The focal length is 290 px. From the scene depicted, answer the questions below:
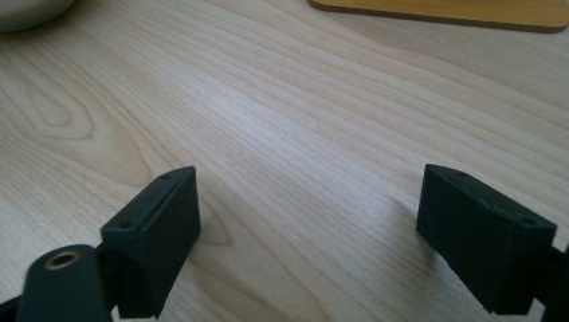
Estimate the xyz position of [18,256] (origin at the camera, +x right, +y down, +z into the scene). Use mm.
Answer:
(-89, 32, 97)

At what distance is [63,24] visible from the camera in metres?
0.157

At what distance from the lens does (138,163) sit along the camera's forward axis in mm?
115

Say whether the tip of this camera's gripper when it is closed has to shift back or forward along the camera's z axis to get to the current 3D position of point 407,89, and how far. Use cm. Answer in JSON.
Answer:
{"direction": "forward", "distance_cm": 2.0}

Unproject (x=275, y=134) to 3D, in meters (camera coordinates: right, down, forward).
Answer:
(-0.003, -0.011, 0.121)

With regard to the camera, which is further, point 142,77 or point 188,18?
point 188,18

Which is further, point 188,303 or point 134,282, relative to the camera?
point 188,303

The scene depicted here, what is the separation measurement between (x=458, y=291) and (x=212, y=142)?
0.332 ft

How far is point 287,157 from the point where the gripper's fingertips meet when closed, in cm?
1.1

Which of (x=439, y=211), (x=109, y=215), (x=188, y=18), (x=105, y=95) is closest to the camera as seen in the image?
(x=439, y=211)

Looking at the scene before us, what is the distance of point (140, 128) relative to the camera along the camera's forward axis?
0.123 meters

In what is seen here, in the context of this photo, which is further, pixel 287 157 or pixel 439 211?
pixel 287 157

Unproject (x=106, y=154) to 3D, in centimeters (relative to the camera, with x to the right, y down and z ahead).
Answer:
(-7.1, -0.2, 11.6)

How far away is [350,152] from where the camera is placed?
0.117 meters

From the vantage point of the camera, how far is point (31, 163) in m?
0.115

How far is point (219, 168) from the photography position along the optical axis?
0.113m

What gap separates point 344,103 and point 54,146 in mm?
122

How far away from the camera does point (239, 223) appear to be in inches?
4.04

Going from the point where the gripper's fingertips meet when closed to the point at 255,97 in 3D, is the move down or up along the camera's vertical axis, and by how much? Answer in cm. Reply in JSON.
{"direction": "up", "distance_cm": 3.5}

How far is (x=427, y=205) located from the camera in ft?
0.274

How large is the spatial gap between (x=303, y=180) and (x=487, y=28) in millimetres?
134

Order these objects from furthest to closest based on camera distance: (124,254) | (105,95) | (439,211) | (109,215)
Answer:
1. (105,95)
2. (109,215)
3. (439,211)
4. (124,254)

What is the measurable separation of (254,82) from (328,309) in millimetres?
98

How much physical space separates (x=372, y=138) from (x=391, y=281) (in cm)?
5.4

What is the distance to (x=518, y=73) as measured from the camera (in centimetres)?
13.8

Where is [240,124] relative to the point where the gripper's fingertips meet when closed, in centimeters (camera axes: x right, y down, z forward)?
(-2.7, -2.2, 1.1)

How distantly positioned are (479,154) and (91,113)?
0.537ft
